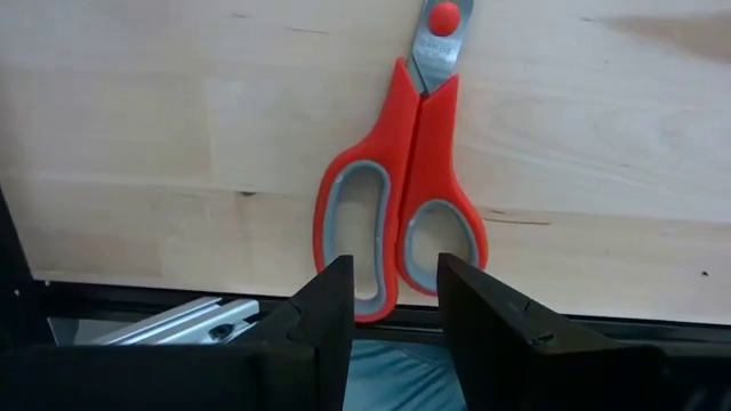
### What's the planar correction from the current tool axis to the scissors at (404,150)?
Move the gripper 0.4 centimeters right and 2.7 centimeters up.

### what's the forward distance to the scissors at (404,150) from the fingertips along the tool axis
The scissors at (404,150) is 4.9 centimeters ahead.

